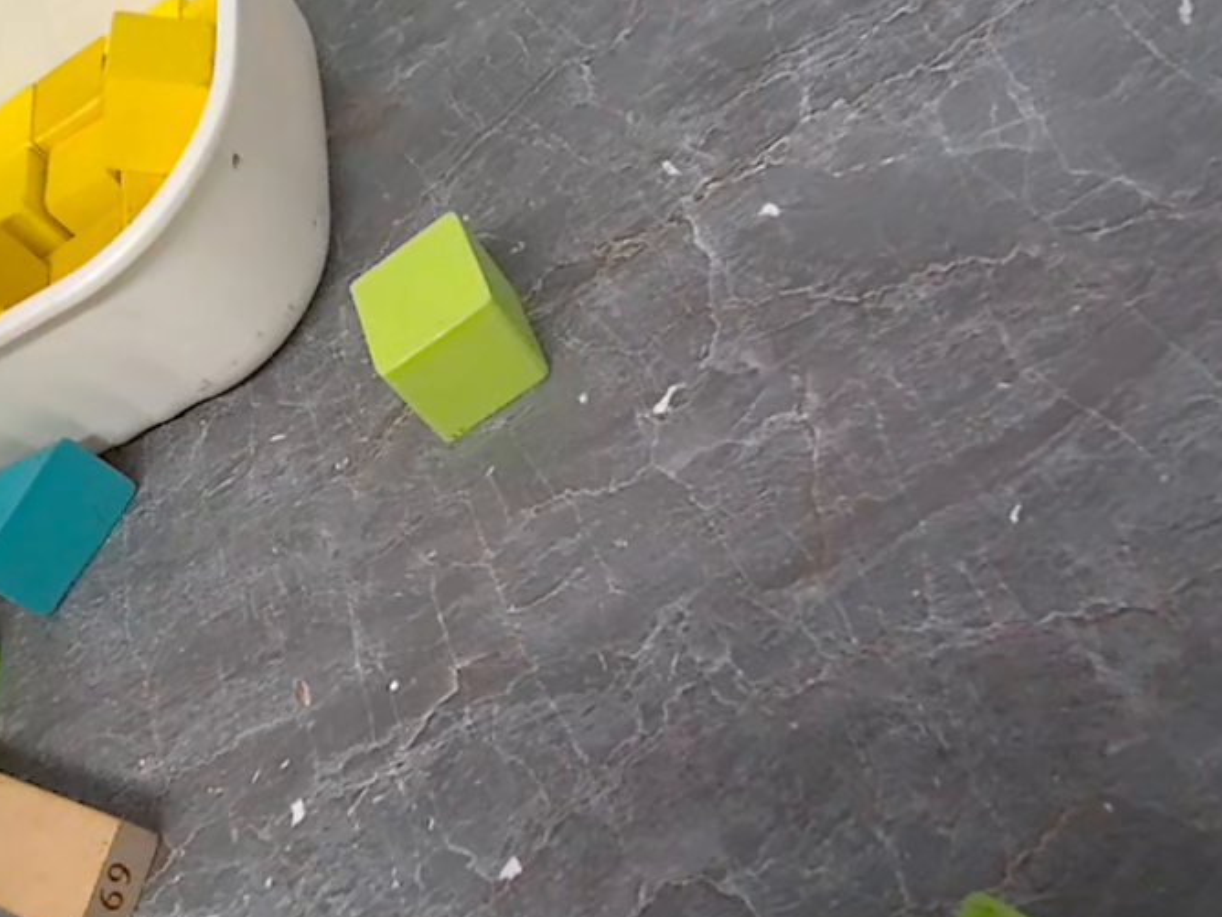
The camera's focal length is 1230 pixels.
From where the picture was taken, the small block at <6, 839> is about 283 millimeters away.
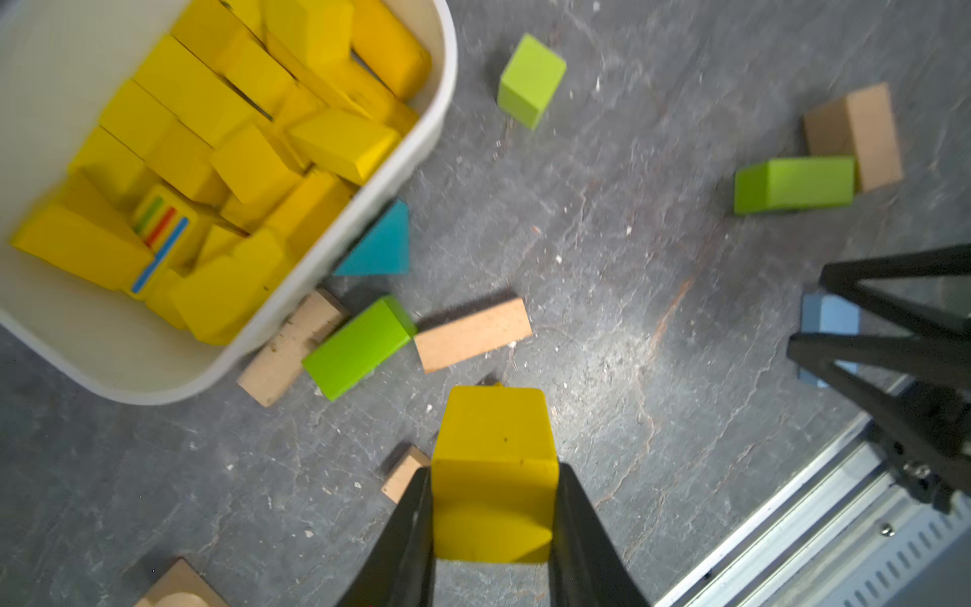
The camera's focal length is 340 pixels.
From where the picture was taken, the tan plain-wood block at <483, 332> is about 218 millimeters away.
